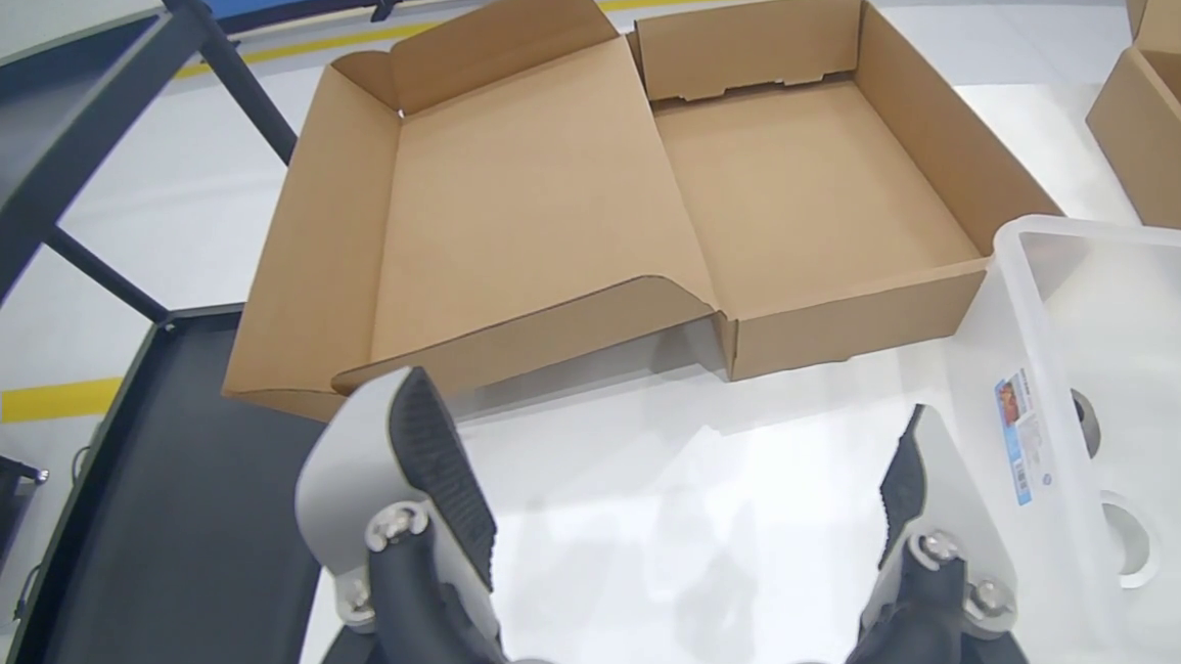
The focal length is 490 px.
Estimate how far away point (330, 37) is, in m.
1.408
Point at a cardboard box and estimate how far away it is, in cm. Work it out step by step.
Position in the image: (515, 190)
Edge pixels: (275, 213), (999, 143)
Apparent span = √((999 − 275)² + (213 − 143)²) = 727 px
Real span ≈ 43.9 cm
Depth = focal length × real span / apparent span = 490 × 43.9 / 727 = 29.6 cm
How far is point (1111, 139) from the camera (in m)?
0.358
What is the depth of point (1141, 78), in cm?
31.7
